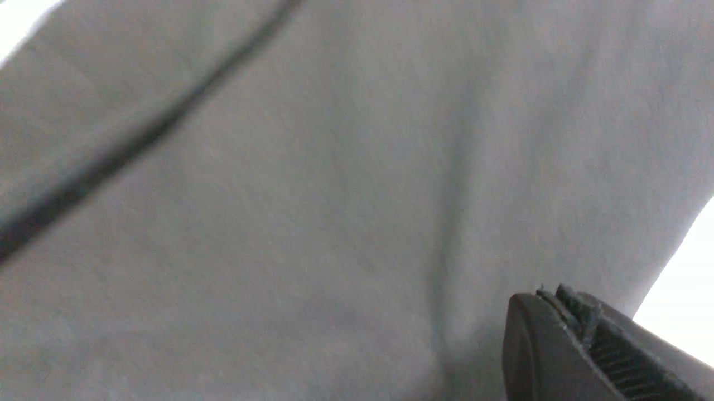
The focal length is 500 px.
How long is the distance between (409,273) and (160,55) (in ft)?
0.404

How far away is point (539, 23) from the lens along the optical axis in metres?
0.196

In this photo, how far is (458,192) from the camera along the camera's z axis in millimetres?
187

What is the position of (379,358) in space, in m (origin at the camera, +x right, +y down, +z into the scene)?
(0.007, 0.054, 0.179)

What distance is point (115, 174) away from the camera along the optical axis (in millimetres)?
184

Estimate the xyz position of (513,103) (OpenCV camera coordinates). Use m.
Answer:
(0.059, -0.039, 0.192)

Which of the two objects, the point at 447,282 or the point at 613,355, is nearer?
the point at 613,355

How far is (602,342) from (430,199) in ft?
0.321

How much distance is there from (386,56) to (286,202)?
6.8 centimetres

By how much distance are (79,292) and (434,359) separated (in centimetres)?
12.7

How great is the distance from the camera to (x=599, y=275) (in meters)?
0.184

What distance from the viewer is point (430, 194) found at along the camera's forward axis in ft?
0.614

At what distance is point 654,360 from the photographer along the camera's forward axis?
0.089 m

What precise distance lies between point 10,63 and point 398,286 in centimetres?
16.5

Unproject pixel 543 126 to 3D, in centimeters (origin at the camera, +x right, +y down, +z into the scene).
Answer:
(7.0, -3.0, 19.1)

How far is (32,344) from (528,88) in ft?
0.660

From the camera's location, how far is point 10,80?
0.186 meters

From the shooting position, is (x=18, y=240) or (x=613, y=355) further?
(x=18, y=240)

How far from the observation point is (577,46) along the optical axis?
0.638 feet

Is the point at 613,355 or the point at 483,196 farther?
the point at 483,196

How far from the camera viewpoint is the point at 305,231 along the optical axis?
184 mm
